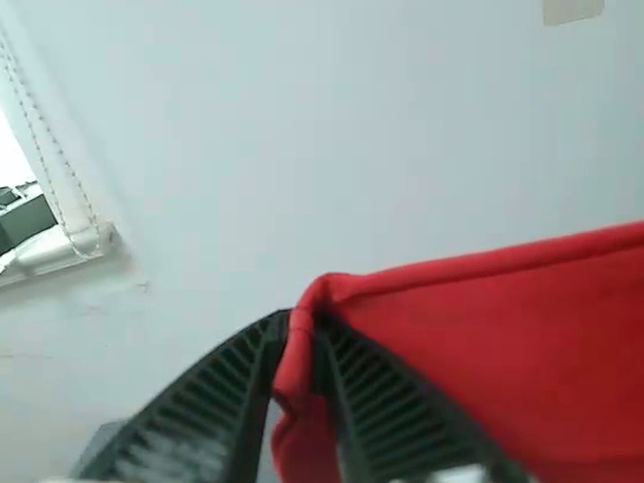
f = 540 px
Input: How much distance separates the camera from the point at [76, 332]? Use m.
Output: 0.65 meters.
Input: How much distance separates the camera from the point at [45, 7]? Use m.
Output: 0.49 meters.
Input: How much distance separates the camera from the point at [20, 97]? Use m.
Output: 0.53 meters.
